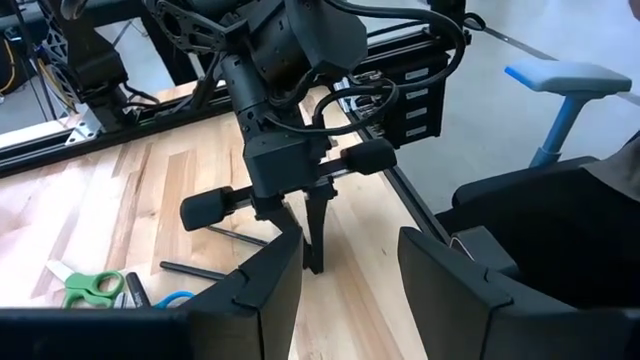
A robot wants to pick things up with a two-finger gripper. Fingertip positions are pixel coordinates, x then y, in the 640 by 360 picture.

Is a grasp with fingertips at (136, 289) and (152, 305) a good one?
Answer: No

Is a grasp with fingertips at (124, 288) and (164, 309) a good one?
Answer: No

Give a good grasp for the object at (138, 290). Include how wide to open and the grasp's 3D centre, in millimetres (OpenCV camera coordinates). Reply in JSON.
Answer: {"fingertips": [[144, 271], [147, 324]], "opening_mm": 62, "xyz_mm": [-169, 108, 306]}

